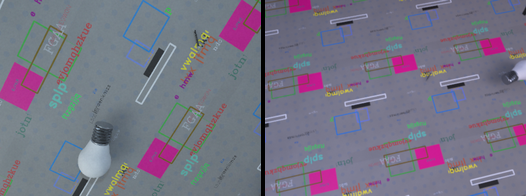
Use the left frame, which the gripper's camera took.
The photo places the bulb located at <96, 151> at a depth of 0.320 meters.
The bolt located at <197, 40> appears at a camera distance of 0.333 meters.
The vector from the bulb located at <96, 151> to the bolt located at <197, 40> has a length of 0.201 meters.
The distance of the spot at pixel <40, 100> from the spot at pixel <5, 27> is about 0.104 meters.
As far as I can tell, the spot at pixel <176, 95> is 0.350 meters from the camera.
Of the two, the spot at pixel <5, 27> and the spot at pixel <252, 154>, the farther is the spot at pixel <252, 154>.
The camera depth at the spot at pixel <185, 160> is 0.372 meters.
